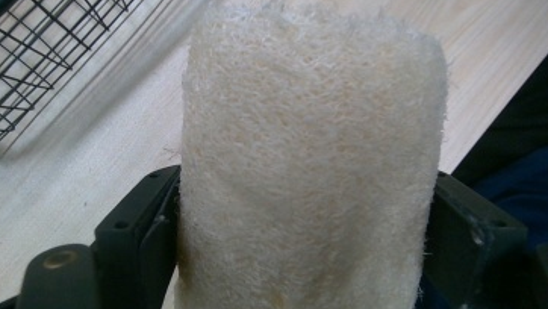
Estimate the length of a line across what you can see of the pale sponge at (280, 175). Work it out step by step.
Real span ≈ 5.6 cm
Endpoints: (182, 172), (433, 181)
Apparent span = √((433 - 182)² + (181 - 172)²) = 251 px
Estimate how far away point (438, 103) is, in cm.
6.7
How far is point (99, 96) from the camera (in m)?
0.169
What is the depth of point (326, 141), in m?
0.061
